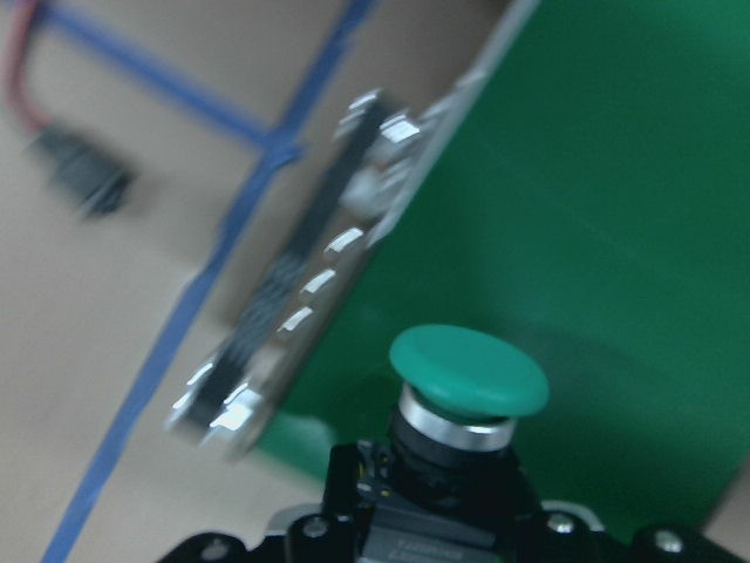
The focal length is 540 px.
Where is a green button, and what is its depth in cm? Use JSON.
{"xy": [464, 370], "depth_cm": 12.8}
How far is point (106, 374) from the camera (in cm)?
23.8
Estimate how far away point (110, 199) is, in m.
0.220
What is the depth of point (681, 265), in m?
0.169
